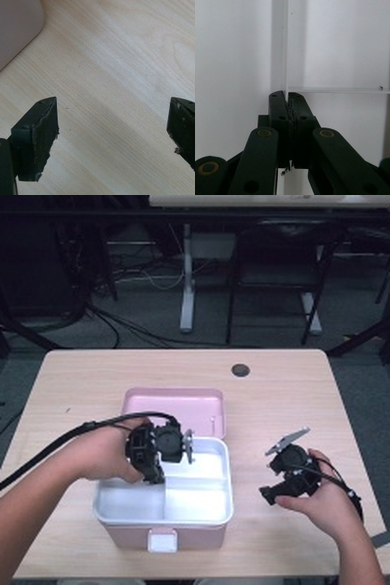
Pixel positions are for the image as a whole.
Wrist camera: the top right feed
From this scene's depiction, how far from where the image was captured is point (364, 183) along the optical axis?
53 millimetres

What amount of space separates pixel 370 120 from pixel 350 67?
0.184 feet

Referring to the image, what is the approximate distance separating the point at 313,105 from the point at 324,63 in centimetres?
4.2

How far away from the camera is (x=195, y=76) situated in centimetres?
16.8

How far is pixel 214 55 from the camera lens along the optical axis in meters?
0.17

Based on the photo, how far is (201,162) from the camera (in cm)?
5.5

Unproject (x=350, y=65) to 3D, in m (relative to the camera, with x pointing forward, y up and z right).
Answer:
(0.179, 0.031, 0.055)

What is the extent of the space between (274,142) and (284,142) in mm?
18

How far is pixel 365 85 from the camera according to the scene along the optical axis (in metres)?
0.18

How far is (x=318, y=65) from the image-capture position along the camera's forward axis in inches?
6.91

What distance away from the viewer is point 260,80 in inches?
6.82

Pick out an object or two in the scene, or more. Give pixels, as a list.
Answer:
- thin white divider [286, 49]
- cross partition [361, 91]

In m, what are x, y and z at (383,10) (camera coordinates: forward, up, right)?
(0.177, 0.082, 0.085)

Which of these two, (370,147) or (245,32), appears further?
(370,147)

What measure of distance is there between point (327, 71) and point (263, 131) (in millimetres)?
118

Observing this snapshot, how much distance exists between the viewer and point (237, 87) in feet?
0.57
